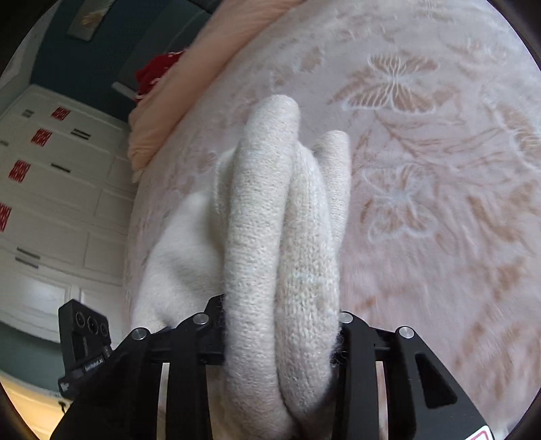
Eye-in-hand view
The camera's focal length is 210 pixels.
Prompt: how far between pixel (96, 216) and pixel (174, 183)
I need it in inches. Roughly is fine. Reply in plain English.
Response: Roughly 48 inches in a straight line.

Prompt: Depth-wise, which is further back, pixel (121, 241) or pixel (418, 77)? Reply in plain English.
Response: Pixel (121, 241) is the more distant one.

Prompt: Any idea how far pixel (421, 299) is from pixel (236, 125)? I need it in inches. Roughly is fine. Reply in plain English.
Response: Around 15 inches.

